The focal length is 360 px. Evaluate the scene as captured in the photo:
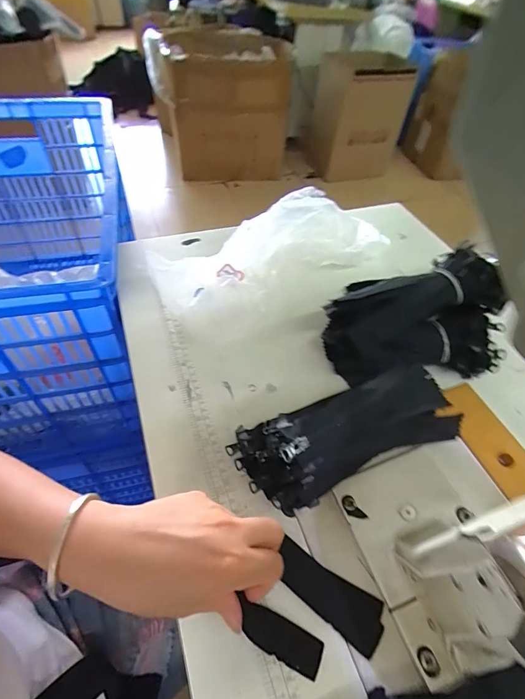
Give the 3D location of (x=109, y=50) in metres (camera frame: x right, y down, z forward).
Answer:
(-0.870, -1.703, 2.076)

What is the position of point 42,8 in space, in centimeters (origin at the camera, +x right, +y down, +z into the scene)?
(-77.8, -120.5, 129.1)

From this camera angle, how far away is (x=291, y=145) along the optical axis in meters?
2.23

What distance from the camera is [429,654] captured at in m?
0.25

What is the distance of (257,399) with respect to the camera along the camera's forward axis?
0.41 metres

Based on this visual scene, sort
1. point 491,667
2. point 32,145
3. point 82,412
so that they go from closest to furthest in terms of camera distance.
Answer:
point 491,667 < point 82,412 < point 32,145

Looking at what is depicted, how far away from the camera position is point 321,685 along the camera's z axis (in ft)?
0.82

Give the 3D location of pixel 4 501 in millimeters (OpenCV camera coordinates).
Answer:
(-180, 106, 248)

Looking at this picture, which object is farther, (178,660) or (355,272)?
(355,272)

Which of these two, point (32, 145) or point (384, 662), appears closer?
point (384, 662)

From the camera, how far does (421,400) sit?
0.35m

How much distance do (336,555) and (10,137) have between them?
3.327 feet

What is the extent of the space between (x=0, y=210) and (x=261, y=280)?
85.4 cm

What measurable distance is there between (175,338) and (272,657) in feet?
1.08

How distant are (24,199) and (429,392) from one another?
105.0 centimetres

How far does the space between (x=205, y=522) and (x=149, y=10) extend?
9.358ft

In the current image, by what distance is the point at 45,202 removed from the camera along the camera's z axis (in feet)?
3.10

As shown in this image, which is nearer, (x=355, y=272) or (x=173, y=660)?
(x=173, y=660)

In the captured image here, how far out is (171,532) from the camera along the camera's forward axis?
0.769ft

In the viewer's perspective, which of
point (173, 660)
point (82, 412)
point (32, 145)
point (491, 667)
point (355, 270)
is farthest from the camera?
point (32, 145)

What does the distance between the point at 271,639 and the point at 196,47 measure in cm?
209.4

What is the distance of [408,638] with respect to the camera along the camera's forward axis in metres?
0.26

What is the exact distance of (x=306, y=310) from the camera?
51.0 centimetres
